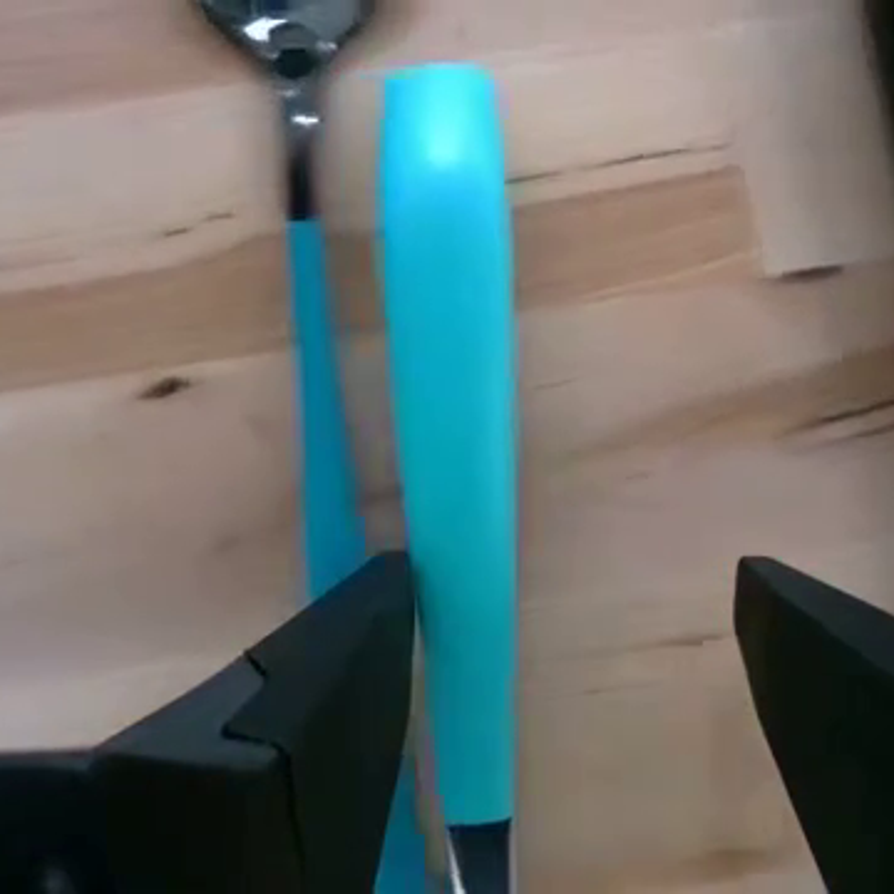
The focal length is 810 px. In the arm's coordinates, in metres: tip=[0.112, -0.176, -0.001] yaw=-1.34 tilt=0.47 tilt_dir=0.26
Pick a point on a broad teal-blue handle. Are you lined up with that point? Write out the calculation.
Broad teal-blue handle: at (453, 537)
Where the gripper would land: (590, 576)
Offset right in the image ~ -0.019 m
Offset up in the image ~ 0.006 m
Image right, in the arm's axes = (cos(yaw), sin(yaw)) = (cos(-1.34), sin(-1.34)) = (0.229, -0.973)
Image up, in the arm's axes = (-sin(yaw), cos(yaw)) = (0.973, 0.229)
Move = offset right * image right + offset up * image up = -0.019 * (0.229, -0.973) + 0.006 * (0.973, 0.229) = (0.001, 0.020) m
Target = tip + move = (0.112, -0.176) + (0.001, 0.020) = (0.113, -0.156) m
Distance to move = sqrt(0.001**2 + 0.020**2) = 0.02002 m
Lined up (within 0.02 m)? 0.02002 >= 0.02, so no
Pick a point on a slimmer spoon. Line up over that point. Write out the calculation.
Slimmer spoon: at (306, 249)
Where the gripper would land: (590, 576)
Offset right in the image ~ -0.044 m
Offset up in the image ~ 0.050 m
Image right, in the arm's axes = (cos(yaw), sin(yaw)) = (cos(-1.34), sin(-1.34)) = (0.229, -0.973)
Image up, in the arm's axes = (-sin(yaw), cos(yaw)) = (0.973, 0.229)
Move = offset right * image right + offset up * image up = -0.044 * (0.229, -0.973) + 0.050 * (0.973, 0.229) = (0.039, 0.054) m
Target = tip + move = (0.112, -0.176) + (0.039, 0.054) = (0.151, -0.122) m
Distance to move = sqrt(0.039**2 + 0.054**2) = 0.067 m
Lined up before the move (within 0.02 m)? 0.067 >= 0.02, so no
